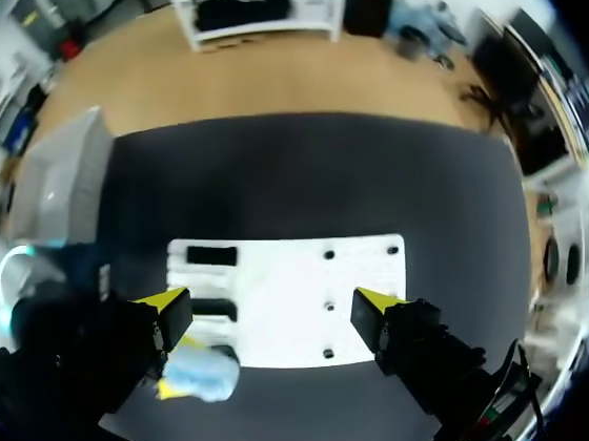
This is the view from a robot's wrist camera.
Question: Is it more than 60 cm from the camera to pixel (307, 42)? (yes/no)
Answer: Yes.

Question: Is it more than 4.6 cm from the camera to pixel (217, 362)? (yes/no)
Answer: Yes.

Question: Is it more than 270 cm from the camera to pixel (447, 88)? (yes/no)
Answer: No.

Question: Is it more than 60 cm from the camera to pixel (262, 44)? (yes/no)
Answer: Yes.

